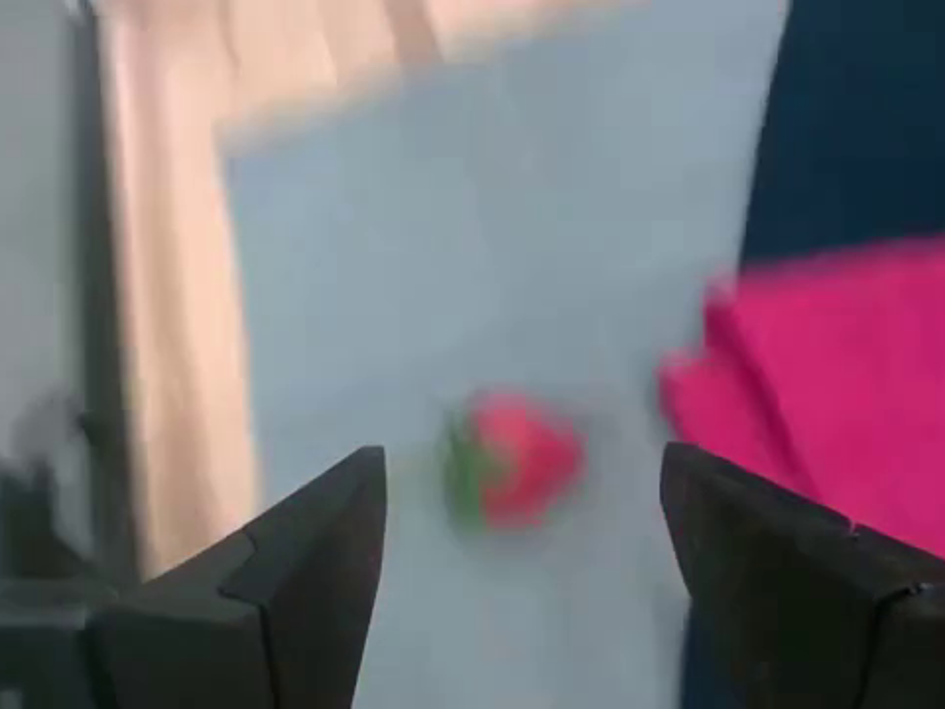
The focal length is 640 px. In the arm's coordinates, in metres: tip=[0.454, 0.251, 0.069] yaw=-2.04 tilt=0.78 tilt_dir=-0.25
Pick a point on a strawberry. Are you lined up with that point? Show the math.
Strawberry: at (510, 459)
Going straight down, the gripper lands at: (558, 531)
Error right in the image ≈ -0.011 m
Error up in the image ≈ 0.018 m
Image right, in the arm's axes = (cos(yaw), sin(yaw)) = (cos(-2.04), sin(-2.04)) = (-0.452, -0.892)
Image up, in the arm's axes = (-sin(yaw), cos(yaw)) = (0.892, -0.452)
Move = error right * image right + error up * image up = -0.011 * (-0.452, -0.892) + 0.018 * (0.892, -0.452) = (0.021, 0.002) m
Goal = tip + move = (0.454, 0.251) + (0.021, 0.002) = (0.475, 0.253) m
Distance to move = sqrt(0.021^2 + 0.002^2) = 0.021 m
Lined up (within 0.02 m)? 0.021 >= 0.02, so no
